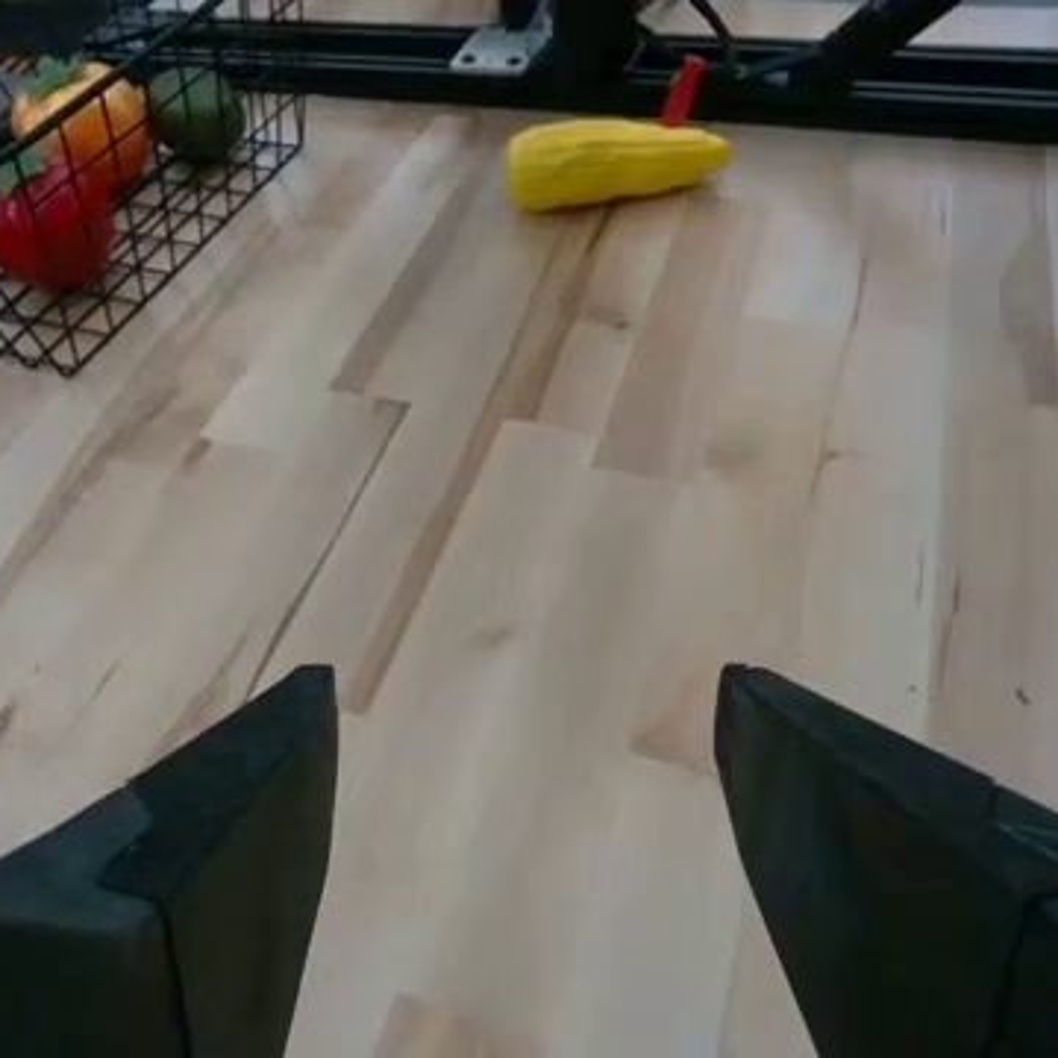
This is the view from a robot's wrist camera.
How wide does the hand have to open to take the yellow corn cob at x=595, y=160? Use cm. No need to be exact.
Something like 4 centimetres.
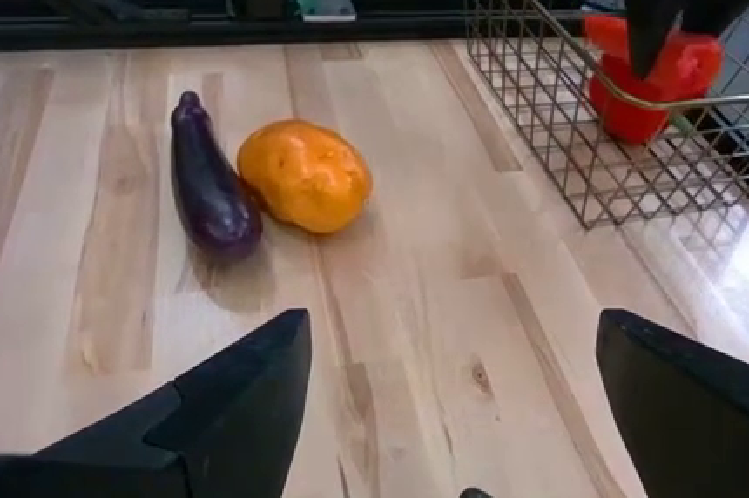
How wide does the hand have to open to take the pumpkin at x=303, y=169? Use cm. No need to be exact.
Something like 8 centimetres.
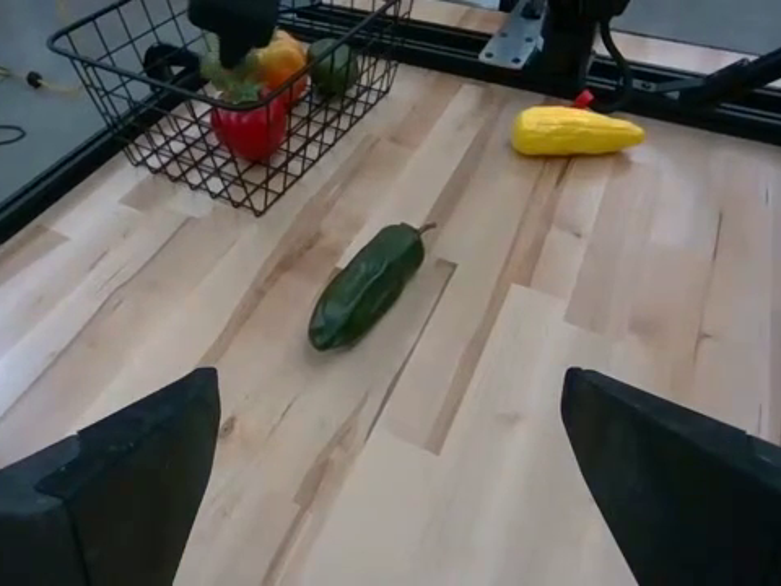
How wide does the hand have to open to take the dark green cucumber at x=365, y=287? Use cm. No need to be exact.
Something like 4 centimetres.
